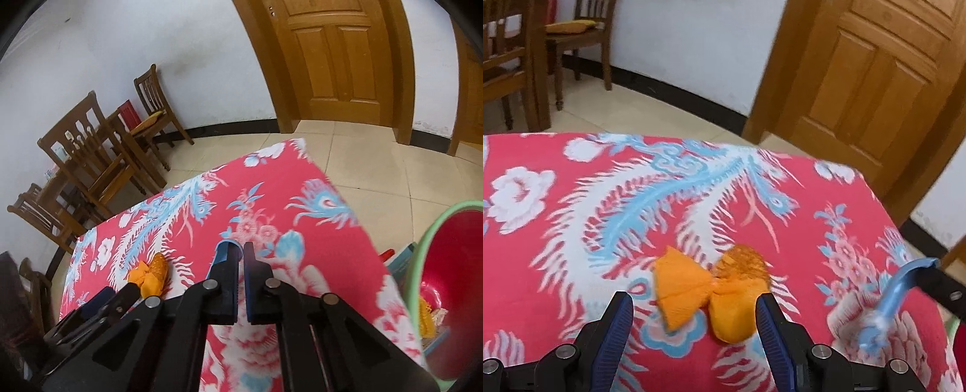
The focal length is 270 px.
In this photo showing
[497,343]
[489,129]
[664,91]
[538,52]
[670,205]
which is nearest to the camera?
[497,343]

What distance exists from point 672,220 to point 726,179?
73mm

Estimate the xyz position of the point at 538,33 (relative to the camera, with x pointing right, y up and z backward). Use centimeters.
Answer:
(-72.1, 69.9, -77.7)

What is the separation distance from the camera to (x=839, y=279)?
19.8 cm

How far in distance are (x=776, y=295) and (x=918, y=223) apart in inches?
55.49

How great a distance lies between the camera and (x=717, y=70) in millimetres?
1345

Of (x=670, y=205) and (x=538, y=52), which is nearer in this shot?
(x=670, y=205)

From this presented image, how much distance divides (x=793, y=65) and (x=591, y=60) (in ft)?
4.380

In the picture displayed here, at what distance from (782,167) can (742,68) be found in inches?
45.67

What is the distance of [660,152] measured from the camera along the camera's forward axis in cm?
25.3

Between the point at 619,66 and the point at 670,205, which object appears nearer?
the point at 670,205

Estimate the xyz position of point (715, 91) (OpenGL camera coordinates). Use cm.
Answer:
(-4.2, 57.3, -141.7)

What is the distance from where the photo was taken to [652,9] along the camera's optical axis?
126.3cm

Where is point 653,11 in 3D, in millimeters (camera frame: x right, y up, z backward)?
(-364, 1072, -1270)

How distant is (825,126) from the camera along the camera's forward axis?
1418 mm

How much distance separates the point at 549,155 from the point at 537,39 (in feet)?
3.413

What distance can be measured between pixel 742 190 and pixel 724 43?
1261 millimetres

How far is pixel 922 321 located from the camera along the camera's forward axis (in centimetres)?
18.8

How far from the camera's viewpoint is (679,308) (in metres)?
0.136

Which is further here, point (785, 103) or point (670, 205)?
point (785, 103)

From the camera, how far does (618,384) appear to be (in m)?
0.105

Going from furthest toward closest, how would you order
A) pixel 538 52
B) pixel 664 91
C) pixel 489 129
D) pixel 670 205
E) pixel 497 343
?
1. pixel 664 91
2. pixel 489 129
3. pixel 538 52
4. pixel 670 205
5. pixel 497 343

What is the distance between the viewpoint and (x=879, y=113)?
122.8 cm
